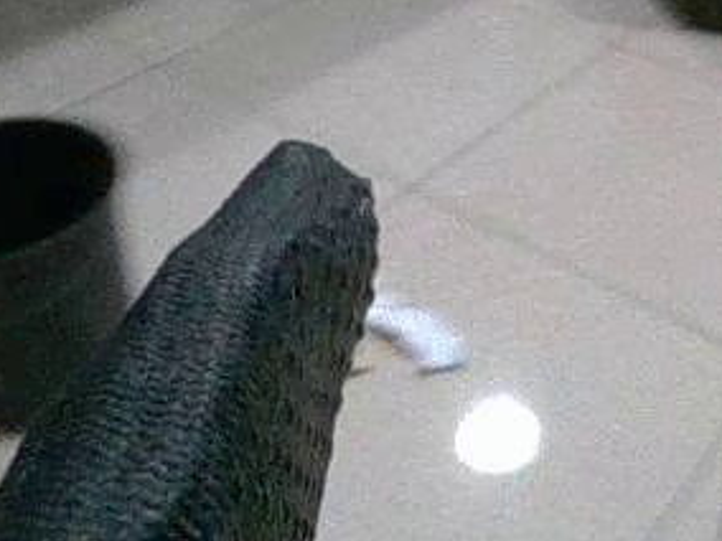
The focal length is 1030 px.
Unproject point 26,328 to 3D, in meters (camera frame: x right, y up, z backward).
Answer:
(-0.302, -0.050, -1.018)

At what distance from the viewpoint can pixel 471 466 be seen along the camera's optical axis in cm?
102.4

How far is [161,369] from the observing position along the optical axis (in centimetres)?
6.9

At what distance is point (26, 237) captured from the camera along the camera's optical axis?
116.8 centimetres

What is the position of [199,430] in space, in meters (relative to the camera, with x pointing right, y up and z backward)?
(-0.009, -0.009, -0.066)

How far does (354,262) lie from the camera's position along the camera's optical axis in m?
0.098

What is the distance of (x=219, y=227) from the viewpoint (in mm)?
88

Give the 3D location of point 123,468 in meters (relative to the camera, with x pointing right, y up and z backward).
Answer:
(-0.014, -0.012, -0.066)

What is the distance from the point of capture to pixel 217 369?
0.226 ft

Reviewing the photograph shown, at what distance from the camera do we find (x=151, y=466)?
6.6 cm

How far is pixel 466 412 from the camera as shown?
1070 mm

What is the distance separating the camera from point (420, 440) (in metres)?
1.052
